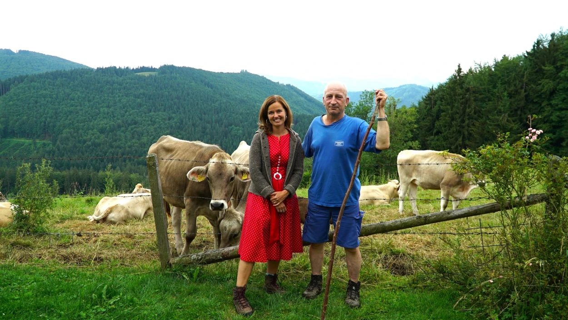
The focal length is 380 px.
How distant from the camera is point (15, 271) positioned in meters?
4.63

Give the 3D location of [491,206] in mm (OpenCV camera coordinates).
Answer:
(2272, 509, 4121)

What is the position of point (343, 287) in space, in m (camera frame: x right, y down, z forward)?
(0.71, 1.51, 4.48)

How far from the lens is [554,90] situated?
3578 cm

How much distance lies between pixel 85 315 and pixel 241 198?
9.84 ft

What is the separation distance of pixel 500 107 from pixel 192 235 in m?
40.3

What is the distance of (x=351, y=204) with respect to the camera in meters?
3.79

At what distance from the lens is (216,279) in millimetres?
4602

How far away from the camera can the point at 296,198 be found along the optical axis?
407 centimetres

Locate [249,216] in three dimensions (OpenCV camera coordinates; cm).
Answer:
(-35, 58, 389)

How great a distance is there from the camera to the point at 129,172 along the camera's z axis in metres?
61.8

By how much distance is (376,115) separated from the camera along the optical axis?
3.33 m

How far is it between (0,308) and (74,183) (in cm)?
926

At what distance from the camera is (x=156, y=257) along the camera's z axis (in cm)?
557

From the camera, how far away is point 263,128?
154 inches

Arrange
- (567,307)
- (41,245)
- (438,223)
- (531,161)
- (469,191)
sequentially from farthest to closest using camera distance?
(469,191)
(438,223)
(41,245)
(531,161)
(567,307)

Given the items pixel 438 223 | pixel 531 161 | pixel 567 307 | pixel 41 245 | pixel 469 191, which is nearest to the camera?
pixel 567 307

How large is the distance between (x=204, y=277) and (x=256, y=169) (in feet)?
5.53

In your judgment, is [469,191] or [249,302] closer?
[249,302]

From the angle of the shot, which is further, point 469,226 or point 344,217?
point 469,226

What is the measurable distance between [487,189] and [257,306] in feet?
8.97

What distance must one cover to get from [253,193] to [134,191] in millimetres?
7474

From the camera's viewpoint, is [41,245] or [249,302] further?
[41,245]
